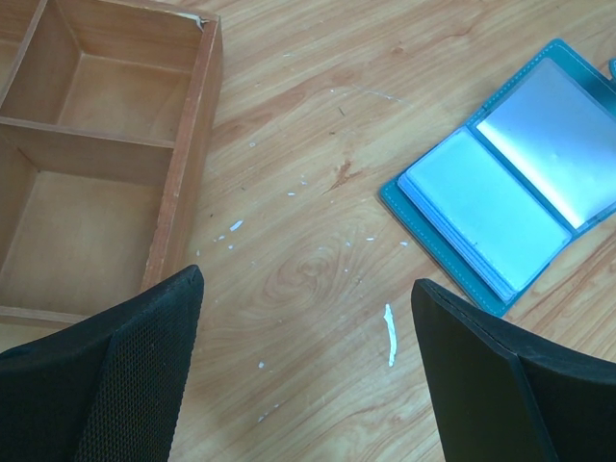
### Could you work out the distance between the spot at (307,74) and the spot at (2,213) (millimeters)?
196

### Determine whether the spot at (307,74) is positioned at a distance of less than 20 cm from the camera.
no

